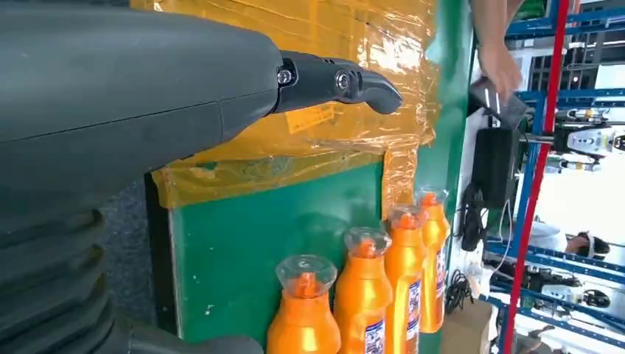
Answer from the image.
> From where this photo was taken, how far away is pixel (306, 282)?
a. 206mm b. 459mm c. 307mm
c
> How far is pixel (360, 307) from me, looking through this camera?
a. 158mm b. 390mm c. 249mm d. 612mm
b
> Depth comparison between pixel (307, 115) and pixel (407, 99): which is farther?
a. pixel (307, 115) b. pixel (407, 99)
b
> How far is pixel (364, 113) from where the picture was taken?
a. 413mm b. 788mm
a
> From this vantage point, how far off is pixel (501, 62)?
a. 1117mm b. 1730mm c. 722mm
c
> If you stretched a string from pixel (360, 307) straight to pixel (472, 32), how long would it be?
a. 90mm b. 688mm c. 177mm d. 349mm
b
